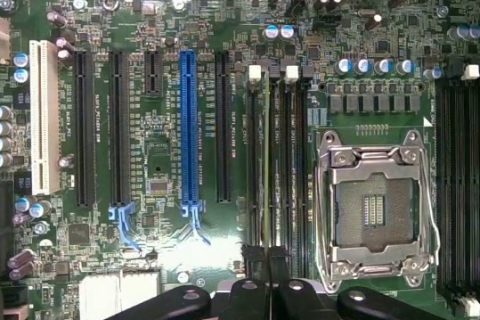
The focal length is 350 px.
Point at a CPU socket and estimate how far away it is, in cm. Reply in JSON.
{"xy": [375, 223], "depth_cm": 22.5}
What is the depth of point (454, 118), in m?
0.227
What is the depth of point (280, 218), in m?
0.219
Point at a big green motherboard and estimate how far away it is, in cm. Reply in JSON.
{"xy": [317, 125], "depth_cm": 22.3}
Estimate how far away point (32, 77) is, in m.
0.194
